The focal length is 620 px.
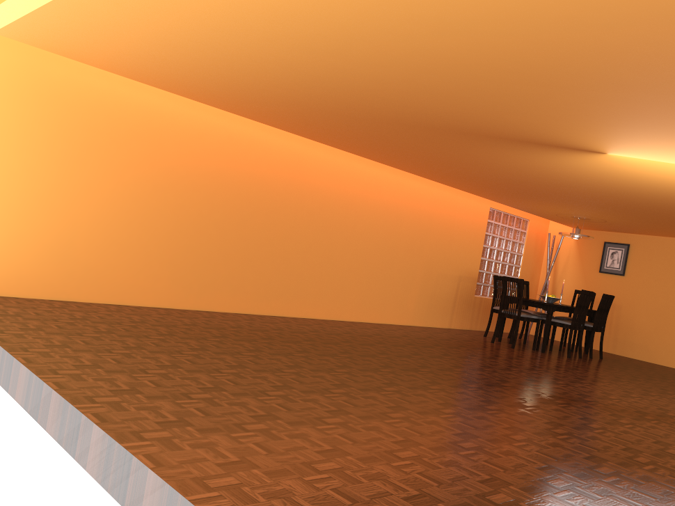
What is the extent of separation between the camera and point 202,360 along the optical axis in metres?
3.45

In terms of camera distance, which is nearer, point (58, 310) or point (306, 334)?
point (58, 310)

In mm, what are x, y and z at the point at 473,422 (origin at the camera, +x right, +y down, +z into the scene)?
(687, 854, 3111)

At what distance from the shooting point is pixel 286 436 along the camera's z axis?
2.35 meters

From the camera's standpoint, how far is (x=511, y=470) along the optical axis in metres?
2.41

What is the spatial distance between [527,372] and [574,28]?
357 centimetres

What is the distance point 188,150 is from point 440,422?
134 inches

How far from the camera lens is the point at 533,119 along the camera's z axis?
3.70m

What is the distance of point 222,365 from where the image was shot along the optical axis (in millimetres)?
3412

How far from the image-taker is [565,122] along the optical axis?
12.0 feet

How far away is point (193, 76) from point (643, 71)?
2.70 meters

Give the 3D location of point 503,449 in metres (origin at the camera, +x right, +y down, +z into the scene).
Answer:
(0.73, 0.86, 2.70)

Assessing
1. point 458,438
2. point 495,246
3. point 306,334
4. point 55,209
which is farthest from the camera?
point 495,246

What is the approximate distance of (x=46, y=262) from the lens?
4.65 metres

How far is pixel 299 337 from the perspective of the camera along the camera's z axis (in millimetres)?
4975

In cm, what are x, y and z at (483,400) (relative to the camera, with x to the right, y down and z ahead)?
(88, 89, 371)

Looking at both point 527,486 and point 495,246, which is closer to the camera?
point 527,486

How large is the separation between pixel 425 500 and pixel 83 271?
3.74 meters

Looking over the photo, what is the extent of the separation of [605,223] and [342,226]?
12.3 ft

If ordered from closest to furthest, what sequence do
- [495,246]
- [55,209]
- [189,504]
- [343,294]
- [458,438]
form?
[189,504] < [458,438] < [55,209] < [343,294] < [495,246]

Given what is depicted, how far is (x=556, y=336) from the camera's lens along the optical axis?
30.6 ft

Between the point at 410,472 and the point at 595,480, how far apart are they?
84 cm
